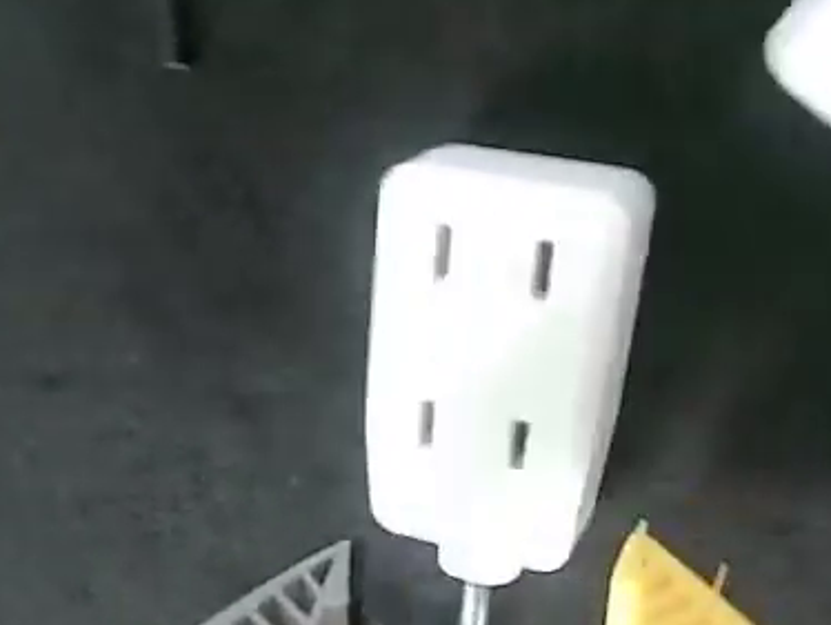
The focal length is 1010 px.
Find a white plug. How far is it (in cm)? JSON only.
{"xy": [512, 254], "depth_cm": 11.8}
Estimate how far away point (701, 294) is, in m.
0.137
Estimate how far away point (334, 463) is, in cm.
16.8
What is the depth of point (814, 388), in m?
0.135
